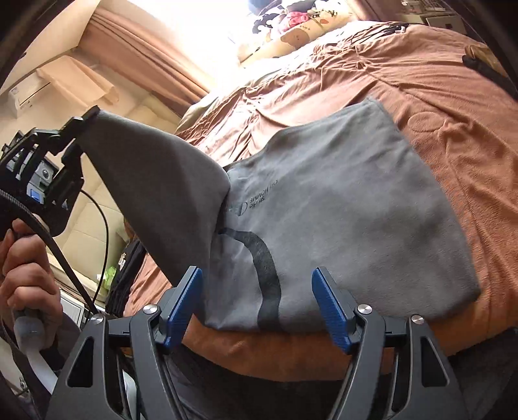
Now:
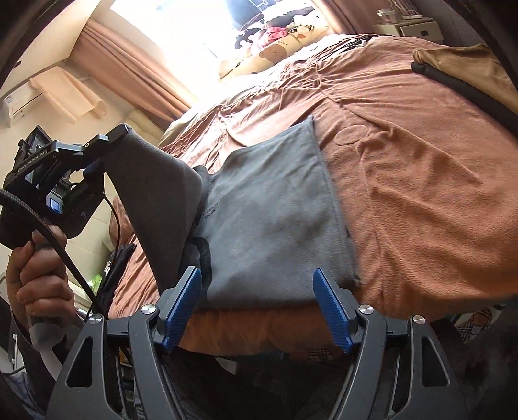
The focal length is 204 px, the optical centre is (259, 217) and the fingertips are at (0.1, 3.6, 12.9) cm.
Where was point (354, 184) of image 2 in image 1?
[446, 178]
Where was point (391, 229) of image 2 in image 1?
[491, 232]
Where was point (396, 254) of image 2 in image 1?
[502, 260]
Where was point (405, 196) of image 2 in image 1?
[498, 197]
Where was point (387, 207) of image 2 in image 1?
[485, 208]
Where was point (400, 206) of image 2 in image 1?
[496, 207]
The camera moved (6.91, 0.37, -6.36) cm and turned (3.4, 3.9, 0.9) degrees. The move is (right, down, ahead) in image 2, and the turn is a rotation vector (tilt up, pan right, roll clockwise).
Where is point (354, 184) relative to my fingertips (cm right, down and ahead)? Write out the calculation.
Match in image 1: (446, 178)
Lens distortion: too large to triangulate
Depth by eye ≈ 21.0 cm
Right of the camera ≈ 10.7 cm
Down from the camera ≈ -3.8 cm
Offset = (right, down, depth) - fingertips = (10.7, -3.8, 21.0) - (0.1, 3.6, 12.9) = (10.6, -7.4, 8.1) cm
Between the fingers? no
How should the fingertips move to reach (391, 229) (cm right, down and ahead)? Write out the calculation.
Match in image 1: (491, 232)
Lens distortion: too large to triangulate
Depth by eye ≈ 15.3 cm
Right of the camera ≈ 11.6 cm
Down from the camera ≈ 1.1 cm
Offset = (right, down, depth) - fingertips = (11.6, 1.1, 15.3) - (0.1, 3.6, 12.9) = (11.5, -2.5, 2.4) cm
Between the fingers? no
